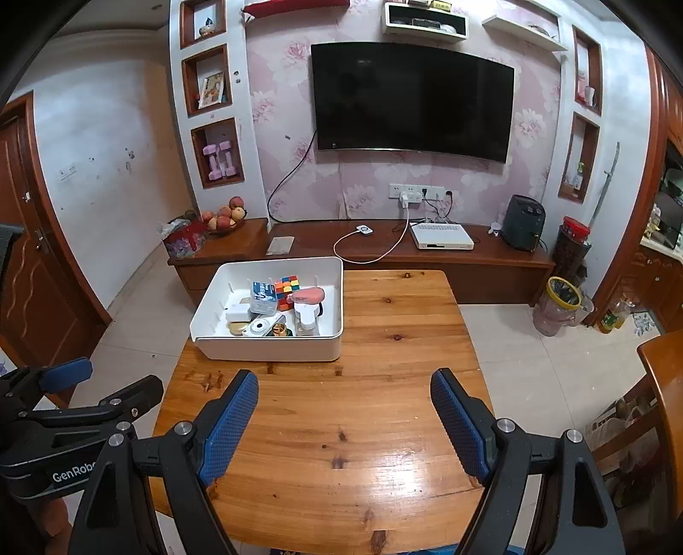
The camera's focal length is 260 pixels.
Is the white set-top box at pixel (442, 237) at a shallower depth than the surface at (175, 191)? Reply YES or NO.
YES
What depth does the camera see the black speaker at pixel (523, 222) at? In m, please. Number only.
1.17
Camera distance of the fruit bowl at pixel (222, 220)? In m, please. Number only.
1.19
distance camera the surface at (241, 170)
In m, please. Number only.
1.22
